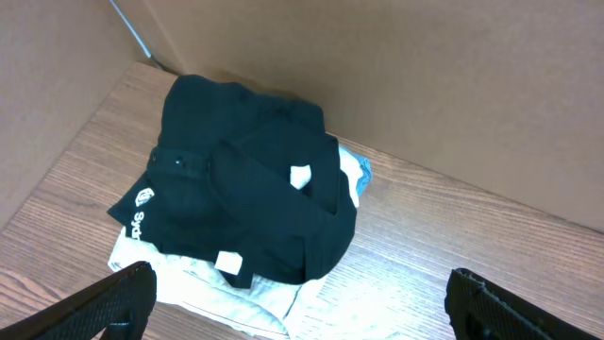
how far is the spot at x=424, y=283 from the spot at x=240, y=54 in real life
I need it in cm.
Roughly 41 cm.

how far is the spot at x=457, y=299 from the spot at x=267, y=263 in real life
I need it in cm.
Roughly 27 cm.

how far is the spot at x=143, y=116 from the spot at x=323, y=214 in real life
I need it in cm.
Roughly 37 cm.

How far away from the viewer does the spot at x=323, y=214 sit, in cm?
I'd say 34 cm.

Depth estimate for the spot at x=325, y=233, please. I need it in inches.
14 in or so.

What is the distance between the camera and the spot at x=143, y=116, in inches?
The camera is 21 in from the spot at x=143, y=116.

